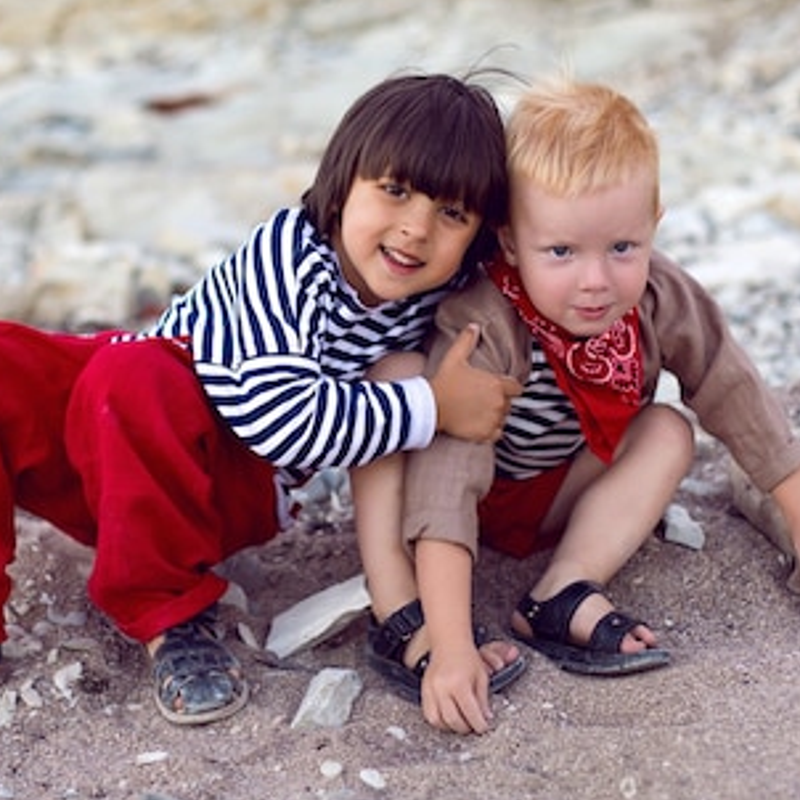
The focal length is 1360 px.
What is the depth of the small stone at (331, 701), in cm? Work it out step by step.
Edge pixels: (344, 668), (316, 730)
True span ≈ 12.7 cm
Span in the image = √((344 - 316)² + (730 - 668)²) = 68 px
Depth = focal length · true span / span in the image = 1360 · 12.7 / 68 = 254.0 cm
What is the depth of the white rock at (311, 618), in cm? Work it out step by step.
Edge pixels: (264, 649), (367, 590)
True span ≈ 24.4 cm
Span in the image = √((367 - 264)² + (649 - 590)²) = 119 px
Depth = focal length · true span / span in the image = 1360 · 24.4 / 119 = 278.9 cm
